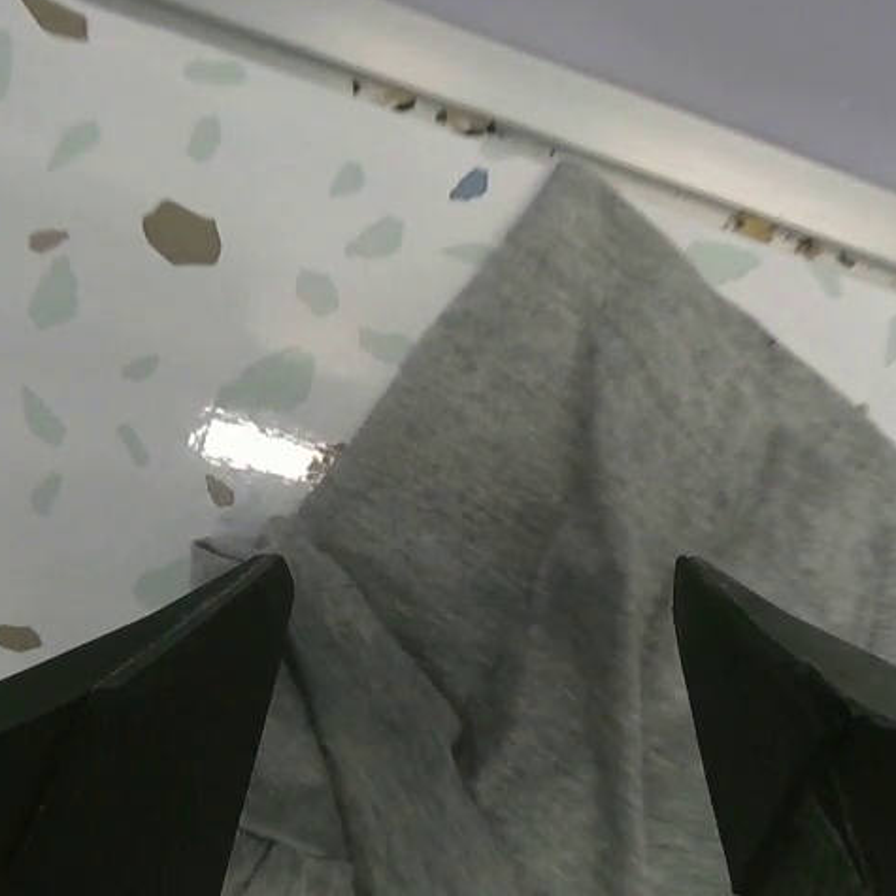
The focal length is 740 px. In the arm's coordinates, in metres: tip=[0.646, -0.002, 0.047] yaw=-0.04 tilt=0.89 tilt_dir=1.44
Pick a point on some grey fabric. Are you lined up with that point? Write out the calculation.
Grey fabric: at (593, 423)
Spot straight below the gripper: (469, 554)
Gap right in the image ≈ 0.032 m
Gap up in the image ≈ 0.032 m
Image right, in the arm's axes = (cos(yaw), sin(yaw)) = (cos(-0.04), sin(-0.04)) = (0.999, -0.040)
Image up, in the arm's axes = (-sin(yaw), cos(yaw)) = (0.040, 0.999)
Move = gap right · image right + gap up · image up = 0.032 · (0.999, -0.040) + 0.032 · (0.040, 0.999) = (0.033, 0.031) m
Target = tip + move = (0.646, -0.002) + (0.033, 0.031) = (0.679, 0.029) m
Length of the move = √(0.033² + 0.031²) = 0.045 m
Lined up (within 0.02 m)? 0.045 ≥ 0.02, so no
